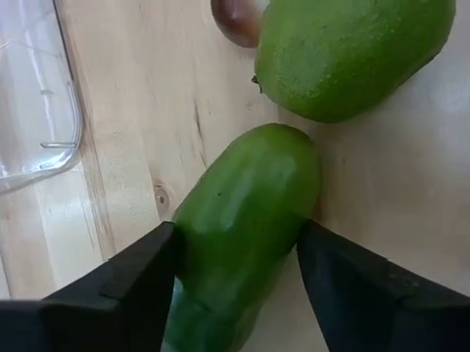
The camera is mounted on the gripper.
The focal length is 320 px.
Increasing the gripper's distance from the green round fruit seen at (349, 49) requires a lateral move to the left.
Which way the green round fruit seen at (349, 49) moves to reach the green cucumber, left or right in the image: left.
Vertical direction in the photo, the green round fruit seen at (349, 49) to the green cucumber: down.
